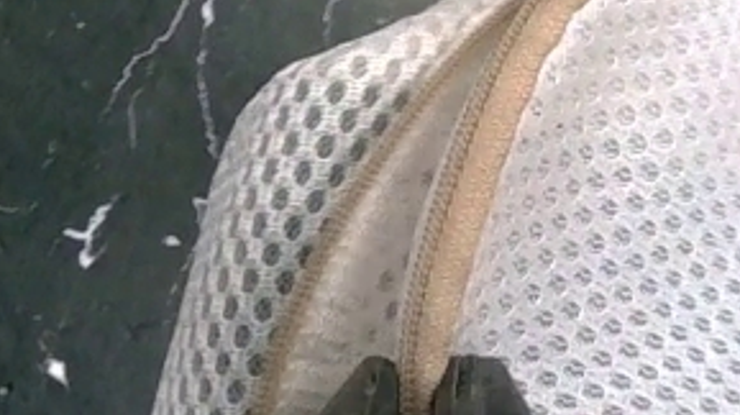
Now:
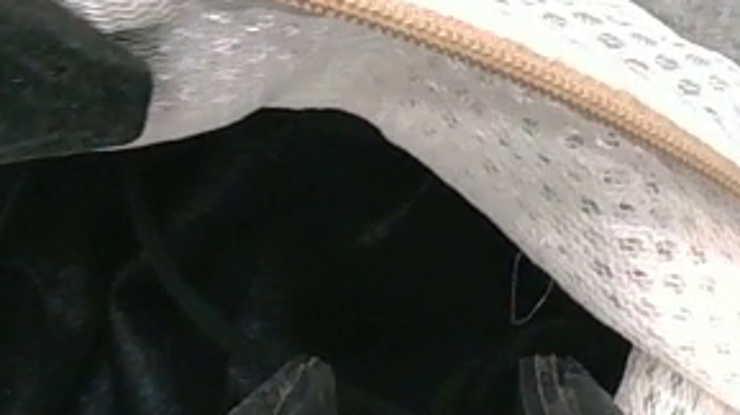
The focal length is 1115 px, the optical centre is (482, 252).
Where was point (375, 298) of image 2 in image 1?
hidden
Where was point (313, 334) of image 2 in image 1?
out of view
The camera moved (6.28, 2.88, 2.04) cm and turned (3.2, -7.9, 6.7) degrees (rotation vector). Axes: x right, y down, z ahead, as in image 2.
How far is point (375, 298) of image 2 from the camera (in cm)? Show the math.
Match in image 1: hidden, so can't triangulate
Depth by eye ≈ 19.7 cm
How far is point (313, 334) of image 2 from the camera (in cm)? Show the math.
Match in image 1: out of view, so can't triangulate
Depth by eye ≈ 19.6 cm
